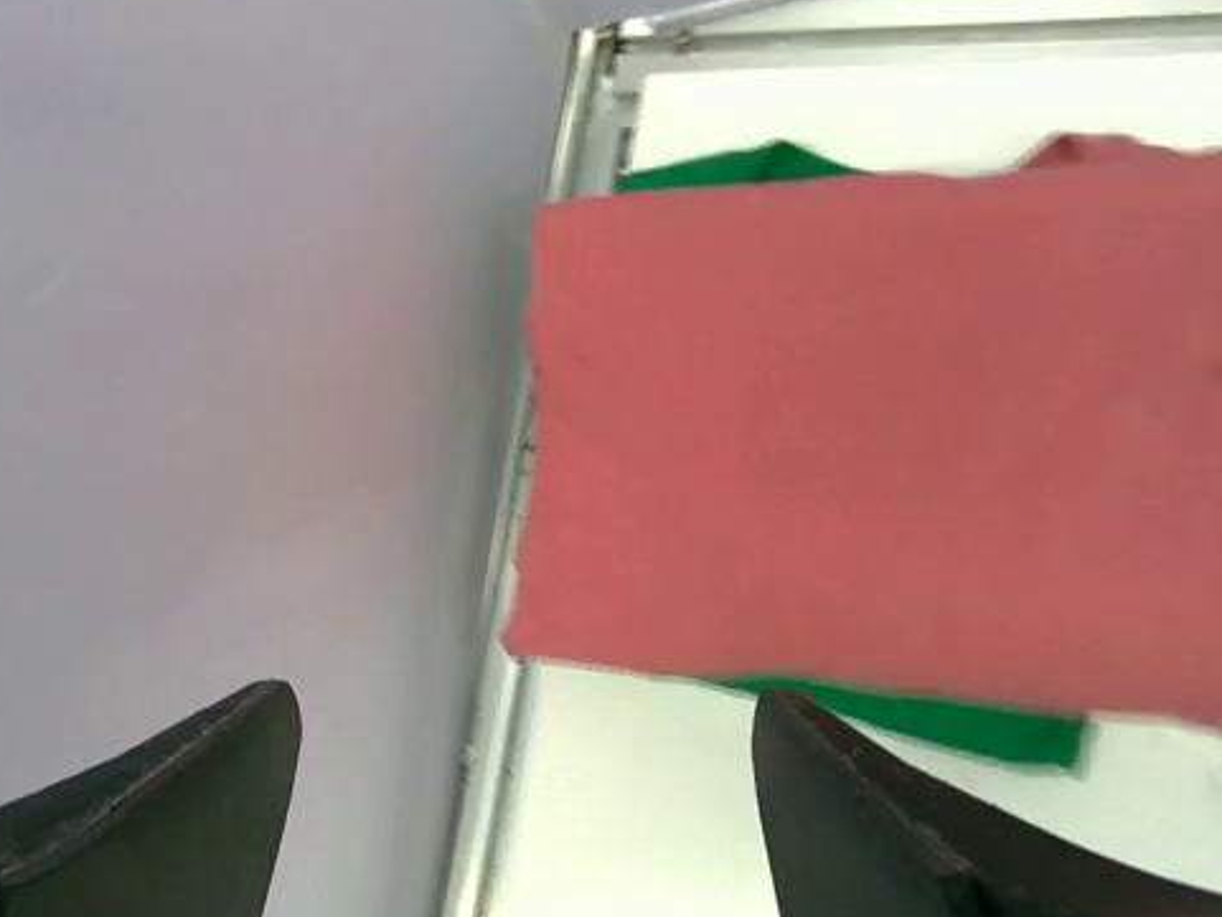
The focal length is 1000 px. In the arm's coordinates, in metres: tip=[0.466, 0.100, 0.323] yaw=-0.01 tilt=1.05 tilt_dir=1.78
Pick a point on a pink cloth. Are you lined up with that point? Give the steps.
Pink cloth: pixel (885, 433)
Going straight down, the gripper lands at: (800, 713)
Offset right in the picture ~ 0.043 m
Offset up in the picture ~ 0.103 m
Picture right, in the arm's axes = (cos(yaw), sin(yaw)) = (cos(-0.01), sin(-0.01)) = (1.000, -0.010)
Picture up, in the arm's axes = (-sin(yaw), cos(yaw)) = (0.010, 1.000)
Move = offset right * picture right + offset up * picture up = 0.043 * (1.000, -0.010) + 0.103 * (0.010, 1.000) = (0.044, 0.103) m
Target = tip + move = (0.466, 0.100) + (0.044, 0.103) = (0.510, 0.203) m
Distance to move = sqrt(0.044**2 + 0.103**2) = 0.112 m
Lined up (within 0.02 m)? 0.112 >= 0.02, so no
